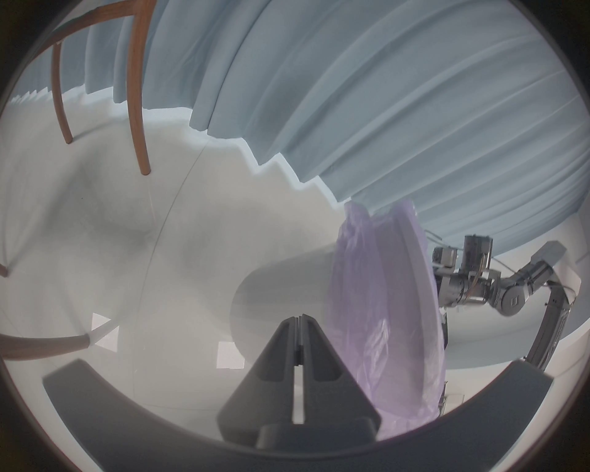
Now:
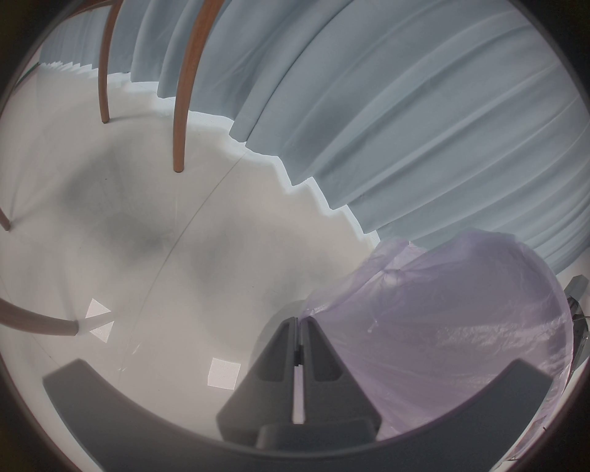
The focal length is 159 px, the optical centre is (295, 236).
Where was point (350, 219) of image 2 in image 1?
[323, 189]
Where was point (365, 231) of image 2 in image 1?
[339, 200]
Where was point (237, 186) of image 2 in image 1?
[205, 175]
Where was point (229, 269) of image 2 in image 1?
[210, 255]
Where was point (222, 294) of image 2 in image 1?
[207, 279]
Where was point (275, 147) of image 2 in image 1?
[237, 129]
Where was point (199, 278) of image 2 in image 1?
[184, 269]
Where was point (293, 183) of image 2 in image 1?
[260, 163]
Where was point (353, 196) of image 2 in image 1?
[322, 167]
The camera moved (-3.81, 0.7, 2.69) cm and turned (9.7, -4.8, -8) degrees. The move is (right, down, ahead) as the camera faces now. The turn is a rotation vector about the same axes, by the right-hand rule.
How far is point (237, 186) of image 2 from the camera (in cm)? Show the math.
In image 1: (205, 175)
Lens distortion: too large to triangulate
Depth by eye ≈ 42.4 cm
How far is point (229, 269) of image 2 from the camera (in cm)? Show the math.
In image 1: (210, 255)
Lens distortion: too large to triangulate
Depth by eye ≈ 33.1 cm
